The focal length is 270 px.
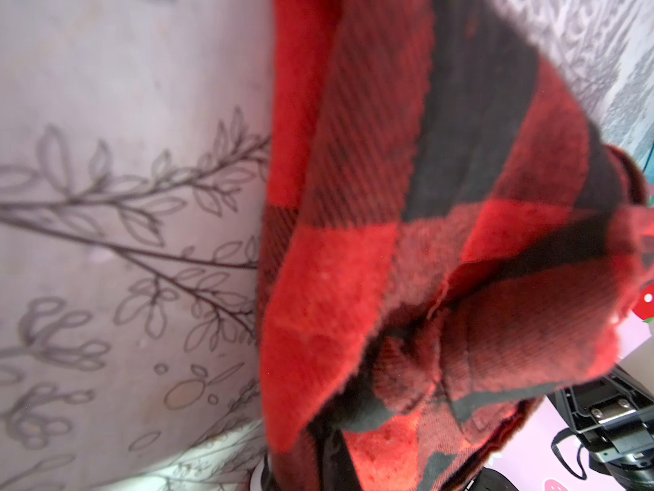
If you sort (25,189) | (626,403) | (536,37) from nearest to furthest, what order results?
(25,189)
(536,37)
(626,403)

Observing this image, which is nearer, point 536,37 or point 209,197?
point 209,197

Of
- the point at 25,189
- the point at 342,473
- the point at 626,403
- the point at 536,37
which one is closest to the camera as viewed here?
the point at 25,189

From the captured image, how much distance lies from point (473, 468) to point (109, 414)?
18.5cm

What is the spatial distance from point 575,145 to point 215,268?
82 millimetres

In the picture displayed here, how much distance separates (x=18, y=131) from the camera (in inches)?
1.17

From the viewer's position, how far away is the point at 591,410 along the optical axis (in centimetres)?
23.9

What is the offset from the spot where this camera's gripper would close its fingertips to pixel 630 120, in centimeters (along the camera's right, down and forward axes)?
(24.2, -14.5, 13.6)

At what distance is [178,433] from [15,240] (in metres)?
0.06

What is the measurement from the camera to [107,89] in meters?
0.03

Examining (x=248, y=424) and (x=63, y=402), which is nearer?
(x=63, y=402)

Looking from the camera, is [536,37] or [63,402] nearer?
[63,402]

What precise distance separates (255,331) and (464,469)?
0.16 m

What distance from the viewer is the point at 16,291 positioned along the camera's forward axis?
35 millimetres

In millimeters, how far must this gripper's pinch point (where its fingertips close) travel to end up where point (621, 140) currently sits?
319

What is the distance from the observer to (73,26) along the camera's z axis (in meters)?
0.03

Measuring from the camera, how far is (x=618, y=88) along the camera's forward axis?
16.4 cm

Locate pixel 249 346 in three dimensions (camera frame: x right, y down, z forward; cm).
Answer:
(-2.0, 2.4, 6.9)

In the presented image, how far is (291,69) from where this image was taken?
1.71 inches

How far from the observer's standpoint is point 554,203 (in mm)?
68

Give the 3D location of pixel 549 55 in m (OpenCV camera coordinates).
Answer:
(0.074, -0.059, 0.097)

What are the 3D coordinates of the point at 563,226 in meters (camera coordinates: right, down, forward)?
(0.059, -0.004, 0.071)

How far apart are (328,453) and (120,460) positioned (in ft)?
0.16

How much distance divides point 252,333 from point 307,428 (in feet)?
0.08

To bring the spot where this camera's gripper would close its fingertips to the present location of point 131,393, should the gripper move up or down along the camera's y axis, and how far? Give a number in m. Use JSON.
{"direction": "up", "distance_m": 0.026}

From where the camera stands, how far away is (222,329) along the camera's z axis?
6.1 centimetres

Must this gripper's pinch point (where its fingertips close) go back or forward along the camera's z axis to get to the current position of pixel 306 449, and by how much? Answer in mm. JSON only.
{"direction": "back", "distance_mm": 26}
